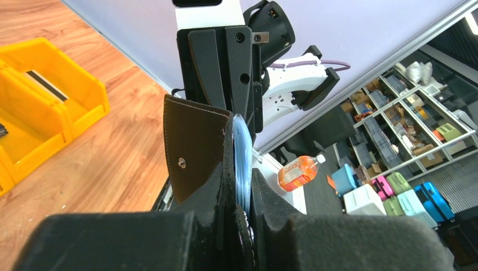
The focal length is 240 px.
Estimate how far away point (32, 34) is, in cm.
55.5
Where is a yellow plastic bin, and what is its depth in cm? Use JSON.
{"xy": [34, 55], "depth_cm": 47.3}
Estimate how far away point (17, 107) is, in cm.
41.9
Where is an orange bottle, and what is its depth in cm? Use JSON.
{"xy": [297, 173], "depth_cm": 93.4}
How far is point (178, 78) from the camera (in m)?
0.88
